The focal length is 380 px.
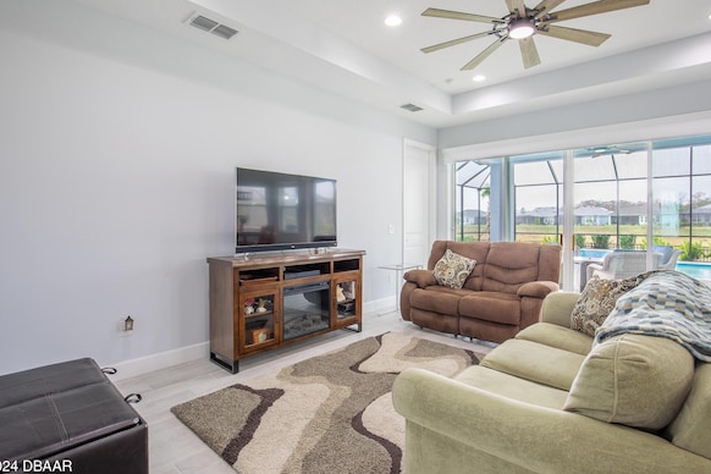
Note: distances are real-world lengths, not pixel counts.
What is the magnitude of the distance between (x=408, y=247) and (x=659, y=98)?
3.51 m

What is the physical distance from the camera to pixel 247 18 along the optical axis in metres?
2.95

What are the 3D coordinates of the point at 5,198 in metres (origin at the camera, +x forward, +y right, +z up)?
(2.47, -2.22, 0.25)

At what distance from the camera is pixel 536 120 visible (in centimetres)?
509

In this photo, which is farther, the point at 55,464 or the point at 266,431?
the point at 266,431

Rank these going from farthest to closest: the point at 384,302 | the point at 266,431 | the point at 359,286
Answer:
the point at 384,302
the point at 359,286
the point at 266,431

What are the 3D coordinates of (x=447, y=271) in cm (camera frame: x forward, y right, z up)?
(437, 106, -40)

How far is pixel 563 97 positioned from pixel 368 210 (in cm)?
273

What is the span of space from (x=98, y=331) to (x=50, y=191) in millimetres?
1040

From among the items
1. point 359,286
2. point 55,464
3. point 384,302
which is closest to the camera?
point 55,464

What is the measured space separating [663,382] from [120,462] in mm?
1829

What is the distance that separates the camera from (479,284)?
4270 millimetres

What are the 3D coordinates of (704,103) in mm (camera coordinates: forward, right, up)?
(3896, 3657, 1404)

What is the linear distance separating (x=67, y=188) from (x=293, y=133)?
2075mm

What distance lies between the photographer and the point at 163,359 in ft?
10.4

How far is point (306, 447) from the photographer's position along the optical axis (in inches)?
80.0

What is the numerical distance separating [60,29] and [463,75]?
154 inches

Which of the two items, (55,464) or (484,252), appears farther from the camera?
(484,252)

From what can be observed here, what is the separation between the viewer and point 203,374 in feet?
9.97

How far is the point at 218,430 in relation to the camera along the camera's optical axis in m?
2.20

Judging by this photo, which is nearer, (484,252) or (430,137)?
(484,252)

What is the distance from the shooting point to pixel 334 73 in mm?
3885

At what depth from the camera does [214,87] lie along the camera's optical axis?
11.2 feet
